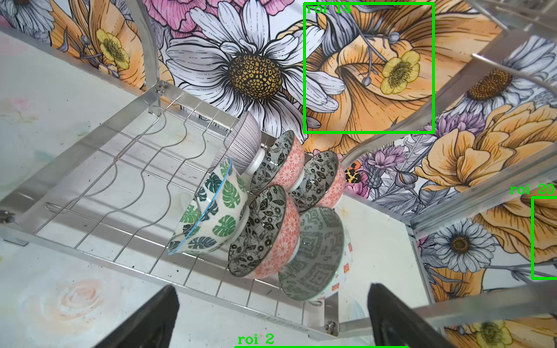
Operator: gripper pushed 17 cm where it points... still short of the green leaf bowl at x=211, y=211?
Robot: No
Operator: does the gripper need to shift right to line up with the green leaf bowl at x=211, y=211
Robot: No
